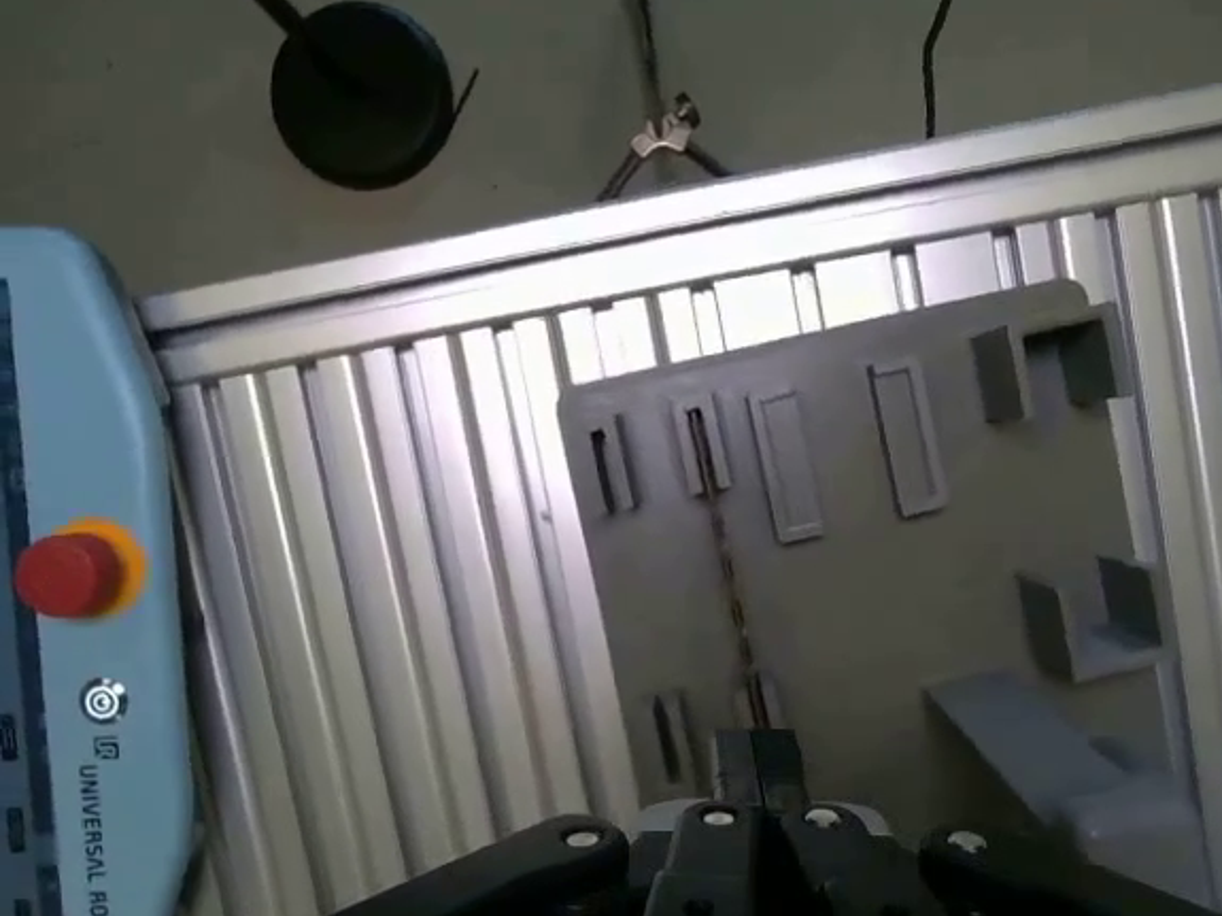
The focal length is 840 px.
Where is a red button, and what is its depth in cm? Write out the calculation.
Pixel: (69, 574)
Edge pixels: (69, 534), (69, 617)
Apparent span = 617 − 534 = 83 px
True span ≈ 2.8 cm
Depth = focal length × true span / apparent span = 840 × 2.8 / 83 = 28.3 cm
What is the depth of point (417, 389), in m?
0.33
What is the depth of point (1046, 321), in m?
0.28
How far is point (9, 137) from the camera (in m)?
1.13
